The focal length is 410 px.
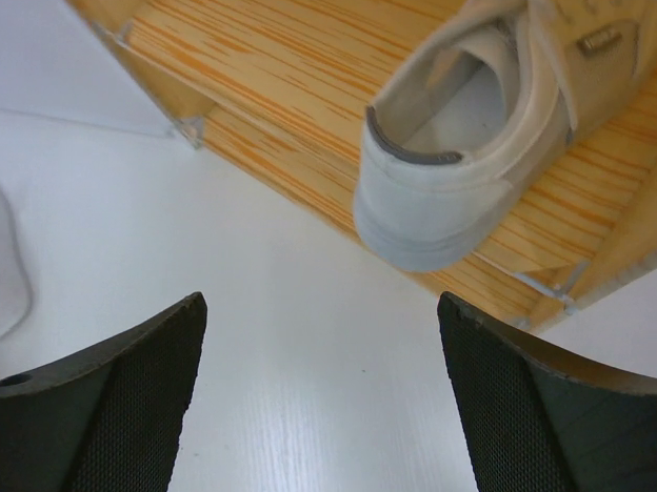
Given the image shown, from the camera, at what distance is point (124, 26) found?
13.36 inches

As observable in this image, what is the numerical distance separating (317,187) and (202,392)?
22.5 centimetres

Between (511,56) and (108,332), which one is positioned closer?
(511,56)

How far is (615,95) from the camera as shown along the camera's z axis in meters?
0.20

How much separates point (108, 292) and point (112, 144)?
0.19 m

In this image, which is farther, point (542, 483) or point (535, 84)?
point (535, 84)

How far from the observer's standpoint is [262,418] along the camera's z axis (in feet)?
1.20

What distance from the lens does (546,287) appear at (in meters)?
0.20

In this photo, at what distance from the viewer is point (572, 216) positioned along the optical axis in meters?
0.21

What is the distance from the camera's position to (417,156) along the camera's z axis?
0.500 feet

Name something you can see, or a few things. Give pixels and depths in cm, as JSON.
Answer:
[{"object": "white sneaker", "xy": [475, 129], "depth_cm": 21.6}]

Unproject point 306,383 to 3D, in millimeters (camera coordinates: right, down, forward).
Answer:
(-19, 123, 366)

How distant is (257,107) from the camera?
282 millimetres

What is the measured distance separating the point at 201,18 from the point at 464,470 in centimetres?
41.2

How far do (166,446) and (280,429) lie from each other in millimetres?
268

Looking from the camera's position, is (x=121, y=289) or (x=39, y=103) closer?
(x=121, y=289)

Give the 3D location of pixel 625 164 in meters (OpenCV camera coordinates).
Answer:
(0.151, -0.041, 0.207)

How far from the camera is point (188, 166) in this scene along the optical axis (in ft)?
1.54
